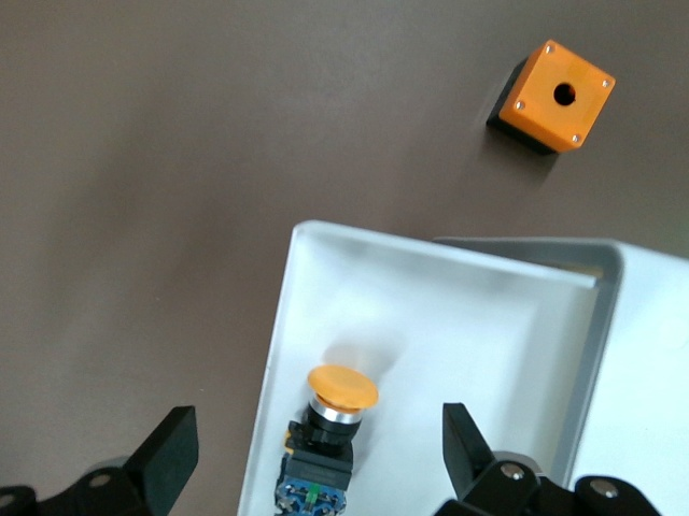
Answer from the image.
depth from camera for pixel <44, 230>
Looks like 0.42 m.
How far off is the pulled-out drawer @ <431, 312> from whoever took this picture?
It's roughly 0.23 m from the lens.
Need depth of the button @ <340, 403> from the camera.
Roughly 0.21 m.
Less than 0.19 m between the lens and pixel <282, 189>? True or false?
false
